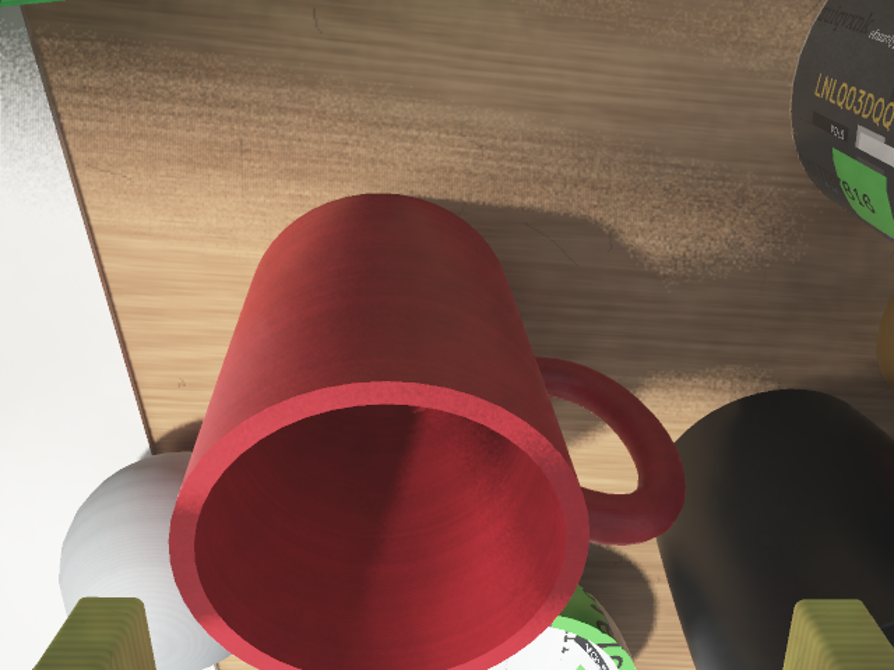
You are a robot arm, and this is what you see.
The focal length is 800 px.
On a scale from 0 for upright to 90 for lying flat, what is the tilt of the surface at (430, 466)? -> 1°
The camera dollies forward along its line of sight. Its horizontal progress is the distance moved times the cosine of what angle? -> 61°
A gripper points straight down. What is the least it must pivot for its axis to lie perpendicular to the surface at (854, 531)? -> 88°
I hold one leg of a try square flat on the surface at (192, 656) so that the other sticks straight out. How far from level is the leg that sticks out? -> 68°
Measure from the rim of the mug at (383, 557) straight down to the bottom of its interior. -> 0.087 metres
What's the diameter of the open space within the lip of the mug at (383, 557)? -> 0.064 metres
